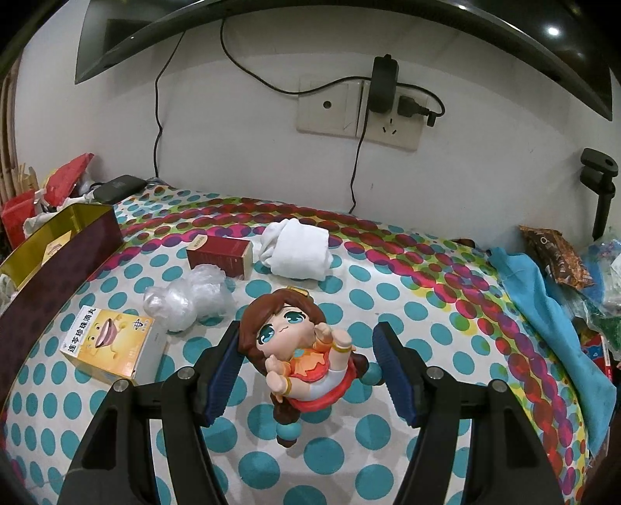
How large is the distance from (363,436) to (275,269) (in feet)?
0.507

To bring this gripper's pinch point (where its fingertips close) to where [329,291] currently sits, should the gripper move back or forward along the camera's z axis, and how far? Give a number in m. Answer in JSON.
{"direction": "forward", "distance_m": 0.093}

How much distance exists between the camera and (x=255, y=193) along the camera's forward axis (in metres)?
0.380

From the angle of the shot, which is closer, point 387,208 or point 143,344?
point 143,344

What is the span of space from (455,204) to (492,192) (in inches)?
2.64

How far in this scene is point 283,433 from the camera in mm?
78

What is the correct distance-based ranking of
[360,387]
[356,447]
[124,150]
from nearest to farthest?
1. [356,447]
2. [360,387]
3. [124,150]

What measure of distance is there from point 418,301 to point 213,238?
0.701ft

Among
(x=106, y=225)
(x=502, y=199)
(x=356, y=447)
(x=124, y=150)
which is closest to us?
(x=356, y=447)

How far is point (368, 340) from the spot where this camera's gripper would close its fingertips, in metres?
0.073

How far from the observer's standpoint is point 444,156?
26.7cm

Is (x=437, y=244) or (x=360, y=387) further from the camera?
(x=437, y=244)

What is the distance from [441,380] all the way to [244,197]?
390mm

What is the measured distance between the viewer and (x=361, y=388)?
0.146 metres

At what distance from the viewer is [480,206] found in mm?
288

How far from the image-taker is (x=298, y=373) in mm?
78

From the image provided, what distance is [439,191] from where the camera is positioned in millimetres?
298

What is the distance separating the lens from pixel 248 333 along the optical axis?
0.098 m

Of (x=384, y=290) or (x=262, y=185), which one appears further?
(x=262, y=185)

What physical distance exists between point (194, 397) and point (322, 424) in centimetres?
9.5

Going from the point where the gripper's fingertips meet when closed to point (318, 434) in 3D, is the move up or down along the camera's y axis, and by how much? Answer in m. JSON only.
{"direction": "down", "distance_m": 0.068}

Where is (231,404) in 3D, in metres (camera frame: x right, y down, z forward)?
(-0.051, 0.091, 0.129)

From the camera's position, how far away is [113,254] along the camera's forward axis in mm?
235

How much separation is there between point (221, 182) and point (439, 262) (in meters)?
0.369

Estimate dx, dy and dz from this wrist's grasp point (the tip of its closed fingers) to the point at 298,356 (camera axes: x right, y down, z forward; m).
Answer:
(-0.005, -0.002, -0.044)

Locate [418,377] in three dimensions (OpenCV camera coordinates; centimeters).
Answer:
(3.7, 3.8, 6.8)

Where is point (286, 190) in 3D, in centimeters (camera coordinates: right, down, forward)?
(-3.7, -11.5, 36.4)
